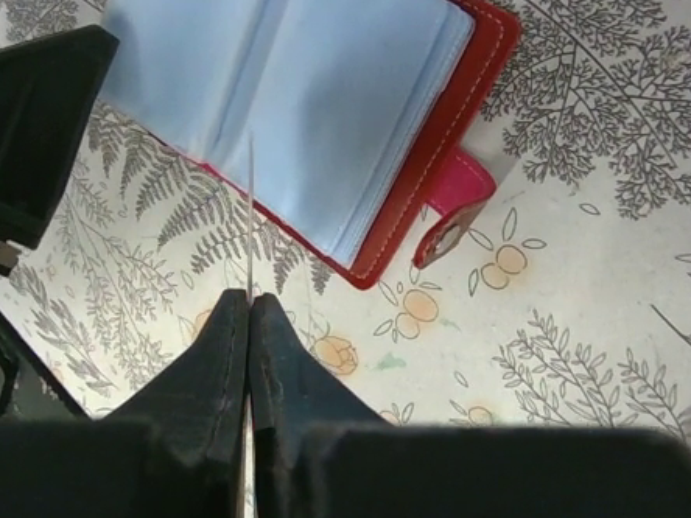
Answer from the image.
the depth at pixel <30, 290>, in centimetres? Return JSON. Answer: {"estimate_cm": 36.2}
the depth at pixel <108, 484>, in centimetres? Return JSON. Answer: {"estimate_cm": 3.1}
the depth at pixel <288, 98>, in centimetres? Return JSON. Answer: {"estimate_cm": 23.0}
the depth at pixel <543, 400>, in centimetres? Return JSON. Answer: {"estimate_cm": 22.8}
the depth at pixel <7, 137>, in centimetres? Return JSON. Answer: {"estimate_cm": 21.0}
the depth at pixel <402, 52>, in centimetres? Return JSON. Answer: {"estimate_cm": 20.3}
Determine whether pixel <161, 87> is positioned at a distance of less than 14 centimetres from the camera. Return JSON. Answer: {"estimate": false}
